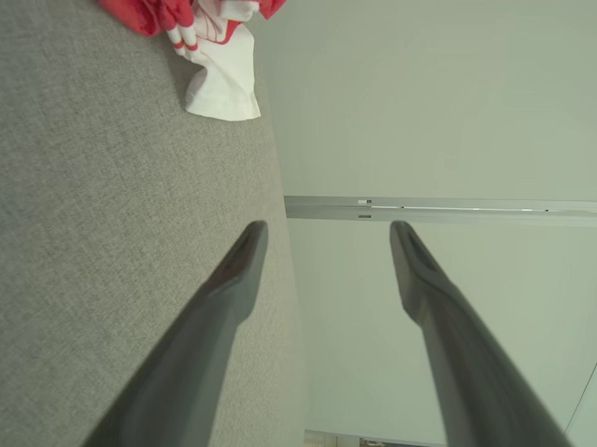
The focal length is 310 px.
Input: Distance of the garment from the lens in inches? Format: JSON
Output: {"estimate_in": 7.8}
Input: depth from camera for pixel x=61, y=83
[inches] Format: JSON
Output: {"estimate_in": 5.0}
